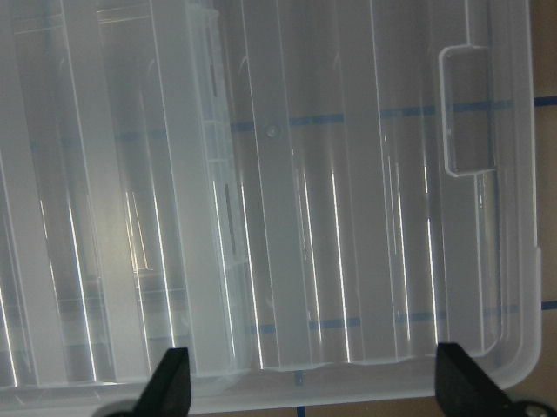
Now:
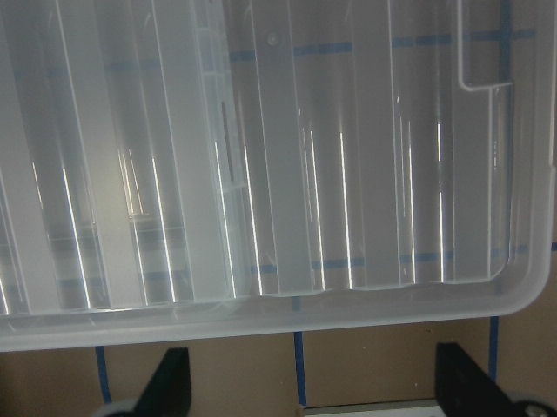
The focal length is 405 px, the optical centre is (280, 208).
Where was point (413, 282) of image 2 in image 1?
[410, 356]
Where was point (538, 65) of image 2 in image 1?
[518, 153]
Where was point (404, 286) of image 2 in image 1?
[401, 360]
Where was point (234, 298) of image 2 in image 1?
[236, 372]
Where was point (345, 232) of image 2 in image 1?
[342, 306]
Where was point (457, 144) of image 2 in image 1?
[446, 224]
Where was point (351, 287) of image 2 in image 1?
[349, 361]
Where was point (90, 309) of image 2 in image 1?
[96, 382]
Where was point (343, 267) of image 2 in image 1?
[341, 339]
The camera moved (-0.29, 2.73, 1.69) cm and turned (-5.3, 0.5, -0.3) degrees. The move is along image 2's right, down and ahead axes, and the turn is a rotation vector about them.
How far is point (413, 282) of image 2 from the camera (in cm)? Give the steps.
Match in image 1: (410, 356)
Lens distortion: small
With the camera's turn undone = (410, 356) rotated by (5.3, -0.5, 0.3) degrees = (402, 315)
Shift in y = 315 - 282 = 33 px
Pixels from centre = 315 - 208 = 107 px
Depth = (focal length · move down - pixels from centre · move ahead) / shift = (405 · 2.73 - 107 · 1.69) / 33 = (1105.65 - 180.83) / 33 = 924.82 / 33 = 28.0 cm
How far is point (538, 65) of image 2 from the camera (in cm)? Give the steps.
Match in image 1: (518, 153)
Lens distortion: small
With the camera's turn undone = (518, 153) rotated by (5.3, -0.5, 0.3) degrees = (518, 116)
Shift in y = 116 - 65 = 51 px
Pixels from centre = 116 - 208 = -92 px
Depth = (focal length · move down - pixels from centre · move ahead) / shift = (405 · 2.73 - (-92) · 1.69) / 51 = (1105.65 - (-155.48)) / 51 = 1261.13 / 51 = 24.7 cm
